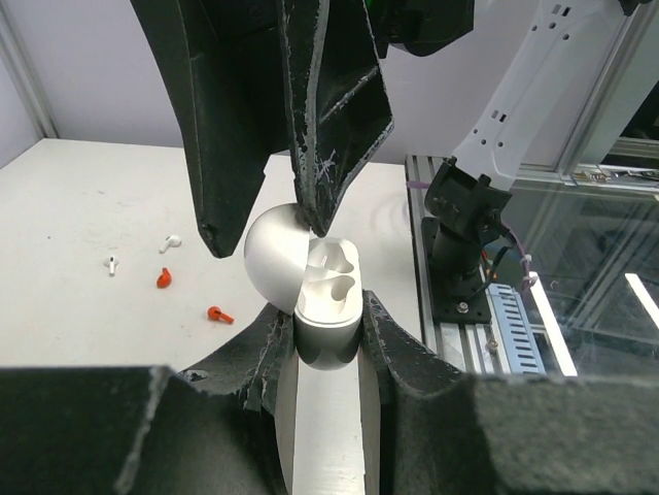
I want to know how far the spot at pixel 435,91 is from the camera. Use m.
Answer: 0.709 m
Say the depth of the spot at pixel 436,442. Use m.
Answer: 0.048 m
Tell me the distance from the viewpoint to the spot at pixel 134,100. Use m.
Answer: 0.759 m
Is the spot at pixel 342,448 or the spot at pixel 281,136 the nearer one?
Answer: the spot at pixel 281,136
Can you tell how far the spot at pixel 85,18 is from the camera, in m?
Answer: 0.671 m
